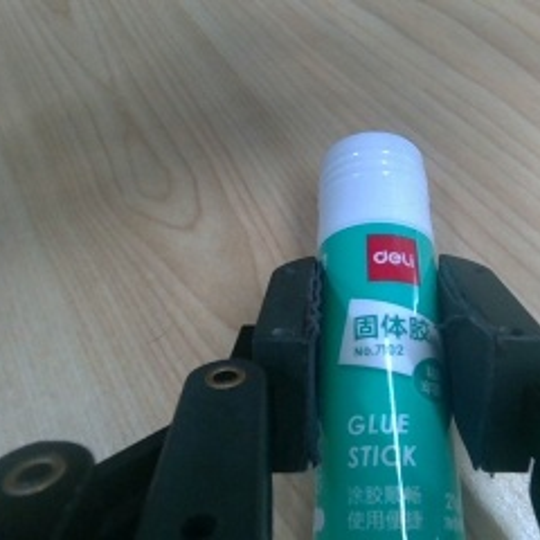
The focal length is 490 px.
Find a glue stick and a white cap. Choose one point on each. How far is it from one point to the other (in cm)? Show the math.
Glue stick: pixel (388, 482), depth ≈ 7.0 cm
White cap: pixel (372, 190), depth ≈ 9.6 cm
Difference in the image plane ≈ 4.6 cm
Depth difference = 9.6 − 7.0 = 2.6 cm
Straight-line distance = √(difference in the image plane² + depth difference²) = √(4.6² + 2.6²) = 5.3 cm
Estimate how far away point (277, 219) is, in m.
0.130
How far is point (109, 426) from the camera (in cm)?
10.4
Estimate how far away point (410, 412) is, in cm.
7.6
